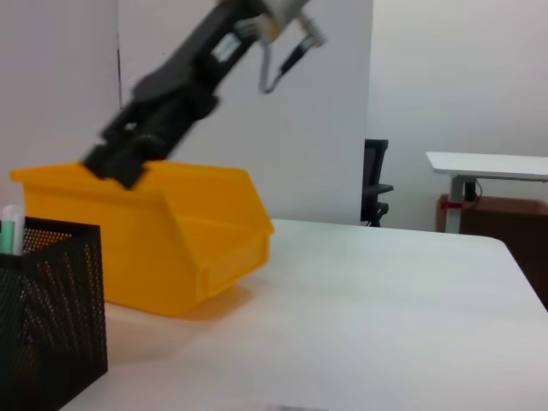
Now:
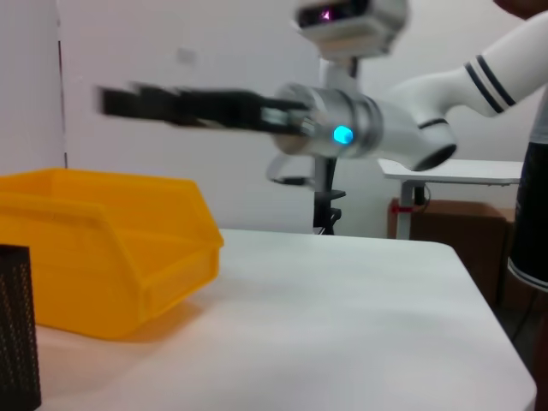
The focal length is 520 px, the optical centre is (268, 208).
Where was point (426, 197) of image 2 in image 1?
[477, 193]
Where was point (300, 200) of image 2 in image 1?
[348, 192]
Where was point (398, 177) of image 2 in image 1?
[448, 172]
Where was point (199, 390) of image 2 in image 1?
[251, 364]
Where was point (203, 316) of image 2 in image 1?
[254, 299]
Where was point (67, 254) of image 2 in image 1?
[131, 236]
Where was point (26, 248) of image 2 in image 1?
[97, 227]
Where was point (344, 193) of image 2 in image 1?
[392, 188]
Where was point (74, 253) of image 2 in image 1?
[138, 235]
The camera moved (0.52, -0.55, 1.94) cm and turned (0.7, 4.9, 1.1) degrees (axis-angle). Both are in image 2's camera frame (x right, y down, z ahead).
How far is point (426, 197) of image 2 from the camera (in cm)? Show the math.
Match in image 1: (477, 193)
Lens distortion: small
With the camera's turn undone = (477, 193) rotated by (-0.7, -4.9, -1.1) degrees = (427, 196)
Shift in x = 427 − 426 = 1 px, too small to triangulate
Estimated depth ≈ 253.3 cm
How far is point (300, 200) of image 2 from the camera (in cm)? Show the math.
Match in image 1: (348, 192)
Lens distortion: small
With the camera's turn undone = (348, 192) rotated by (-0.7, -4.9, -1.1) degrees = (303, 197)
Shift in x = 303 − 300 = 3 px, too small to triangulate
Estimated depth ≈ 83.0 cm
